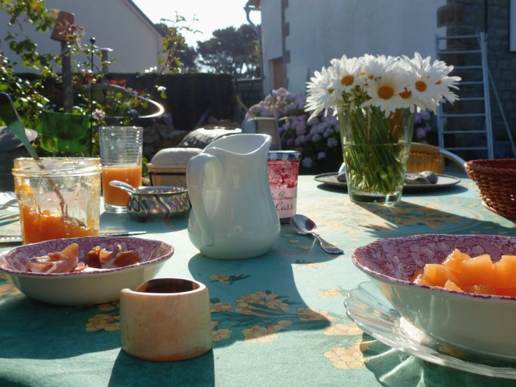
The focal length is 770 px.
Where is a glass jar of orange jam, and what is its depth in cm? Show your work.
Location: (57, 197)
Opposite edges: (17, 197), (100, 196)
Apparent span = √((100 − 17)² + (197 − 196)²) = 83 px
Real span ≈ 8.9 cm
Depth = focal length × real span / apparent span = 770 × 8.9 / 83 = 82.6 cm
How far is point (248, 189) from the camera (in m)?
0.824
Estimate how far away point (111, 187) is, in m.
1.157
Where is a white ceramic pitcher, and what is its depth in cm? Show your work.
Location: (233, 198)
Opposite edges: (231, 135), (233, 258)
Apparent span = √((233 − 231)² + (258 − 135)²) = 123 px
Real span ≈ 13.0 cm
Depth = focal length × real span / apparent span = 770 × 13.0 / 123 = 81.4 cm
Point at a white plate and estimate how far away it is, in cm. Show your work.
Location: (407, 187)
Opposite edges: (314, 178), (457, 183)
Apparent span = √((457 − 314)² + (183 − 178)²) = 143 px
Real span ≈ 26.2 cm
Depth = focal length × real span / apparent span = 770 × 26.2 / 143 = 141.1 cm
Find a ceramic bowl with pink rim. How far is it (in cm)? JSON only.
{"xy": [83, 280], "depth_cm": 64.7}
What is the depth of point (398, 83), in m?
1.118
